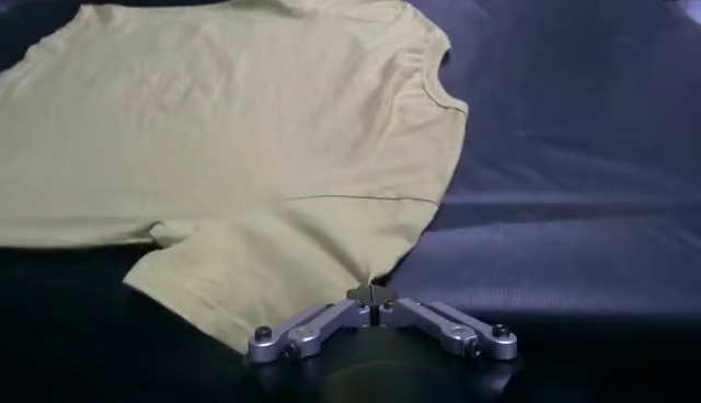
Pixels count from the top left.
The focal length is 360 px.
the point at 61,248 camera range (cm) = 29
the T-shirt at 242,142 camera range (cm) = 35
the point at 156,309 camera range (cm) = 25
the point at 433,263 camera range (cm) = 25
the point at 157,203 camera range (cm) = 31
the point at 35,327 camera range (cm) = 25
